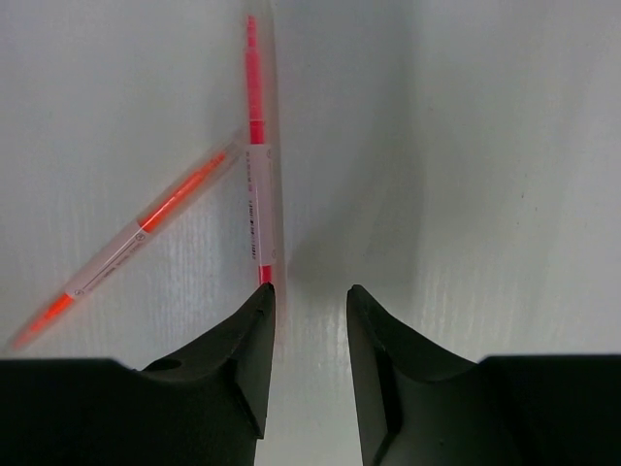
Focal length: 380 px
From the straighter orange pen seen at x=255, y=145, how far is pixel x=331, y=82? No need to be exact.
The vector from the straighter orange pen seen at x=255, y=145 to pixel x=331, y=82 has a length of 4 centimeters.
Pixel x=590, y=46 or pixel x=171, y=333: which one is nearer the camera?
Checking pixel x=590, y=46 against pixel x=171, y=333, the one with less depth is pixel x=590, y=46.
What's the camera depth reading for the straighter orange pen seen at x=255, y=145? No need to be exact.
Measured from the camera, the straighter orange pen seen at x=255, y=145 is 15 centimeters away.
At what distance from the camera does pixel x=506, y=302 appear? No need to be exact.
Pixel x=506, y=302 appears at a camera distance of 16 centimeters.
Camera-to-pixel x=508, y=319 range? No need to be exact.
Pixel x=508, y=319 sits 16 centimeters from the camera.
